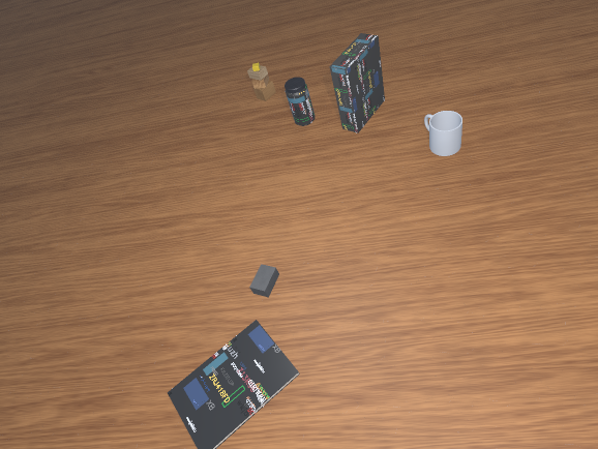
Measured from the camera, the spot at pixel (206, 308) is 1040 mm away.
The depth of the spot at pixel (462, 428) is 754 mm.
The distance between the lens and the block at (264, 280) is 1010 mm.
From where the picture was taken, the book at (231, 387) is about 894 mm away.
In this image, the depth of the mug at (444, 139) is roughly 1106 mm.
